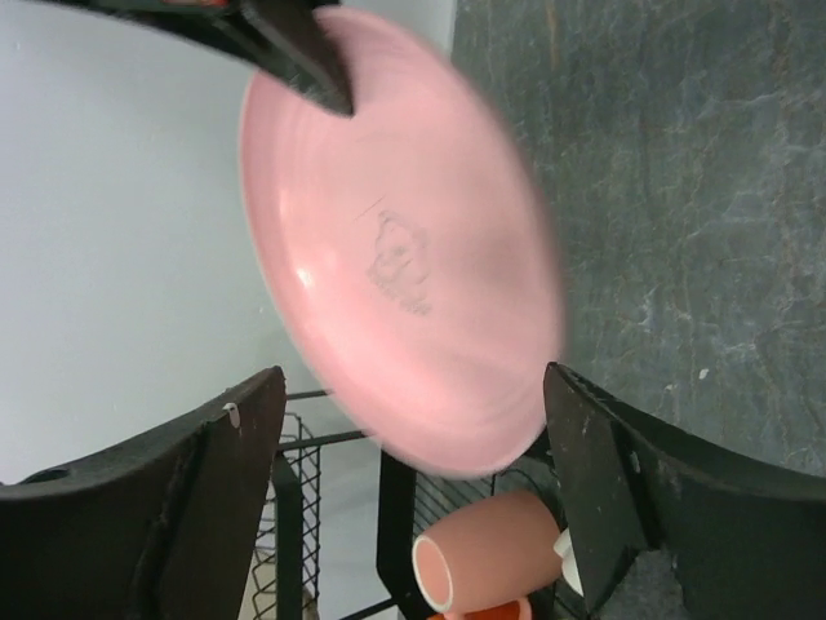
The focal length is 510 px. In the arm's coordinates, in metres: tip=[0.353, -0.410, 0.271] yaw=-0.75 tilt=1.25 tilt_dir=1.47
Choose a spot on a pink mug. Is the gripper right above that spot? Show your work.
Pink mug: at (485, 556)
Spot straight below the gripper: right of the picture
Error right in the picture ≈ -0.180 m
Error up in the picture ≈ -0.173 m
Picture right, in the arm's axes = (cos(yaw), sin(yaw)) = (cos(-0.75), sin(-0.75)) = (0.732, -0.682)
Picture up, in the arm's axes = (-sin(yaw), cos(yaw)) = (0.682, 0.732)
Move = error right × picture right + error up × picture up = -0.180 × (0.732, -0.682) + (-0.173) × (0.682, 0.732) = (-0.250, -0.004) m
New position = tip + move = (0.353, -0.410) + (-0.250, -0.004) = (0.103, -0.414) m
Length of the move = √((-0.250)² + (-0.004)²) = 0.250 m
Lined up (within 0.02 m)? 0.250 ≥ 0.02, so no
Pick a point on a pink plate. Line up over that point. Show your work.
Pink plate: at (400, 226)
Spot straight below the gripper: right of the picture
Error right in the picture ≈ -0.073 m
Error up in the picture ≈ 0.055 m
Picture right, in the arm's axes = (cos(yaw), sin(yaw)) = (cos(-0.75), sin(-0.75)) = (0.732, -0.682)
Picture up, in the arm's axes = (-sin(yaw), cos(yaw)) = (0.682, 0.732)
Move = error right × picture right + error up × picture up = -0.073 × (0.732, -0.682) + 0.055 × (0.682, 0.732) = (-0.016, 0.090) m
New position = tip + move = (0.353, -0.410) + (-0.016, 0.090) = (0.337, -0.320) m
Length of the move = √((-0.016)² + 0.090²) = 0.091 m
Lined up before the move (within 0.02 m)? 0.091 ≥ 0.02, so no
